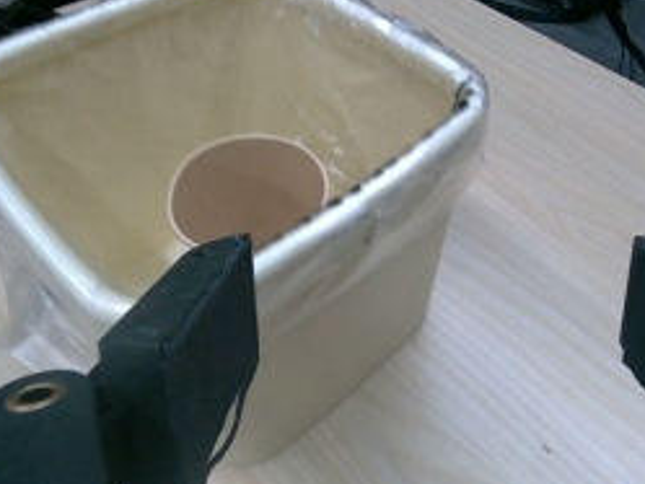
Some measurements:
Can you see the cup? True or false?

true

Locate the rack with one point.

not in the image

I want to know how far the spot at (268, 262) is from the camera. Use cm. No need to be exact. Digits only.

16

